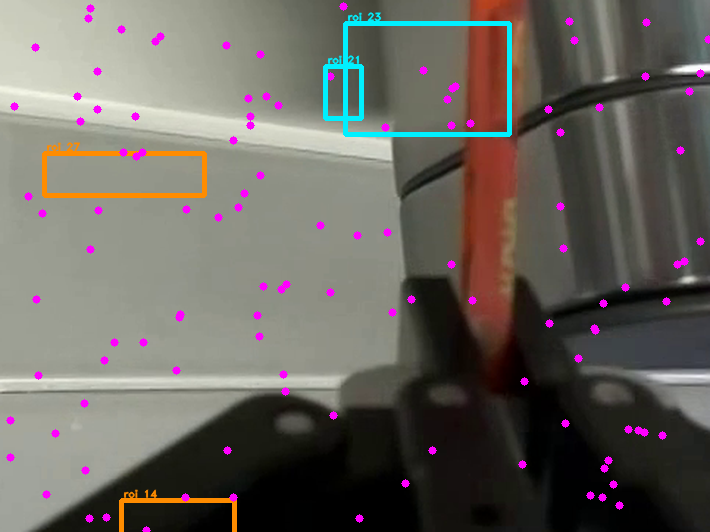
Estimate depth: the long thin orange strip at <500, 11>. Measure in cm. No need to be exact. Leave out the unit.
16
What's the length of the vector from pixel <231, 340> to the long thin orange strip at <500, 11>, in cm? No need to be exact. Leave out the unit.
27
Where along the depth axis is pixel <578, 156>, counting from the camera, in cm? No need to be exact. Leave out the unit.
25
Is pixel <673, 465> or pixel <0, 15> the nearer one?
pixel <673, 465>
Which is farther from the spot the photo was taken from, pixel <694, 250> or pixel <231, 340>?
pixel <231, 340>
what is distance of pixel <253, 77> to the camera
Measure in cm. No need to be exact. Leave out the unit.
44
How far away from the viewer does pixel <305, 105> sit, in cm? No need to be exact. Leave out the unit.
45
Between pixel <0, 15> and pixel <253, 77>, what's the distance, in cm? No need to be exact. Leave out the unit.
10
